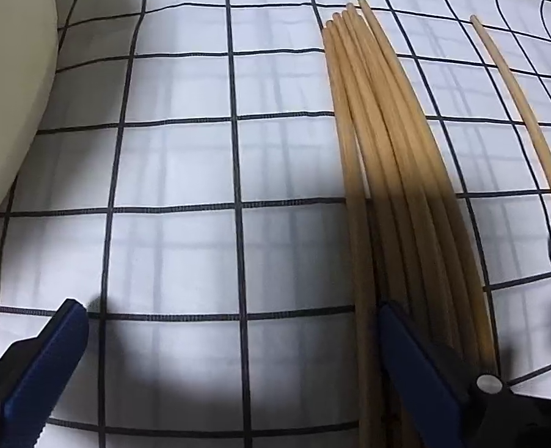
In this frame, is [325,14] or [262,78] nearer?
[262,78]

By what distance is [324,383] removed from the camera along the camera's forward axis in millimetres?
113

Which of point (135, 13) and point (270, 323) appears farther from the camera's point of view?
point (135, 13)

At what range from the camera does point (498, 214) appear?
0.140m

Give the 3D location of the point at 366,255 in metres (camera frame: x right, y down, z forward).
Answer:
(0.032, 0.011, 0.127)

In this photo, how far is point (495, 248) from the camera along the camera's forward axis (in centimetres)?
13.4

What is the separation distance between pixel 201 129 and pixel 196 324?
0.076 meters

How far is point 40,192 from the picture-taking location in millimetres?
128

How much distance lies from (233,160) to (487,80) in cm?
14.5

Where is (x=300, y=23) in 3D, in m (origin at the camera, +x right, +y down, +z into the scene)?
(0.015, -0.101, 0.171)

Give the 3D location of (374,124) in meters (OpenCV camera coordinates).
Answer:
(0.041, -0.039, 0.145)

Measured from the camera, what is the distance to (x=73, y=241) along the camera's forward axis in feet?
0.401

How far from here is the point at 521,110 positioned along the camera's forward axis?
0.534 ft

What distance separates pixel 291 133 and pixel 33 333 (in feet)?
0.406

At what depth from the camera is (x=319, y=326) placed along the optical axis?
119mm

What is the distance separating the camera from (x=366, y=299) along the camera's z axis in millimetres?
121

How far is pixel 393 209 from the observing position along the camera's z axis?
134 millimetres

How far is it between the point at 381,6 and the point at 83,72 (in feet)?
0.543

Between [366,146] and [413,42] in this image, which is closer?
[366,146]

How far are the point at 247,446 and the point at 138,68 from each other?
0.525 ft

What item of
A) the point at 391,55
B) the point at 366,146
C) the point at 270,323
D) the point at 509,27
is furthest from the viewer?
the point at 509,27

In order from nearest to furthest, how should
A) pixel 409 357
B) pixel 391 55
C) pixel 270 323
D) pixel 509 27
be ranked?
pixel 409 357 → pixel 270 323 → pixel 391 55 → pixel 509 27

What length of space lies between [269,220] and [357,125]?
5.4cm
